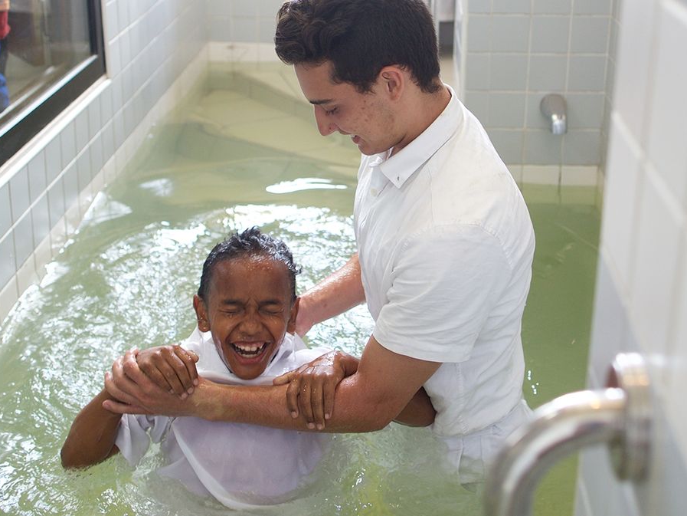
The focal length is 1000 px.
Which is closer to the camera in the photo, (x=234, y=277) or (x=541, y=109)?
(x=234, y=277)

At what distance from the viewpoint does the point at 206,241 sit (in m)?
4.09

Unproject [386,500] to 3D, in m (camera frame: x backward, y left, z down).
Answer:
(-2.31, -0.10, 0.56)

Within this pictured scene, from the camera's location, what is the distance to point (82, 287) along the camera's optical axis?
3.60m

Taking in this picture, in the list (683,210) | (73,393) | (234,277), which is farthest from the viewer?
(73,393)

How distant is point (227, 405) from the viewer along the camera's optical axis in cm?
201

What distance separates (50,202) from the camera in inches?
151

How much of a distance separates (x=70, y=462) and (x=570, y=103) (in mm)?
3176

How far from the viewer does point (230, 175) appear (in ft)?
16.4

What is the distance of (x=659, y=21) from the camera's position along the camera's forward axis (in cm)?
84

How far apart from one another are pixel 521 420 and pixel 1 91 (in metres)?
2.34

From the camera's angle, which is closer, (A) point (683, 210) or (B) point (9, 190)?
(A) point (683, 210)

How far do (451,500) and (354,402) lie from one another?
0.45 m

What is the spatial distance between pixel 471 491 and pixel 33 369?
1.47 m

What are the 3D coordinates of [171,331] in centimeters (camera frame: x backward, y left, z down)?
(-334, 57, 24)

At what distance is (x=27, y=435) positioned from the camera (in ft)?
8.93

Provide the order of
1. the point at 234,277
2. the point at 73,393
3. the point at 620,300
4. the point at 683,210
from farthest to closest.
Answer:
the point at 73,393, the point at 234,277, the point at 620,300, the point at 683,210

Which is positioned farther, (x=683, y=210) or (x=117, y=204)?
(x=117, y=204)

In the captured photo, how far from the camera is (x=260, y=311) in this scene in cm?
208

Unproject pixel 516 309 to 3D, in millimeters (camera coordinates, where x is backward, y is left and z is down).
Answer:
(-2046, -355, 105)

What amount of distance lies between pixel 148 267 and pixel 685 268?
3.23 meters

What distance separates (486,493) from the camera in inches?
31.0

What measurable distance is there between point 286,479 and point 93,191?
2602 millimetres
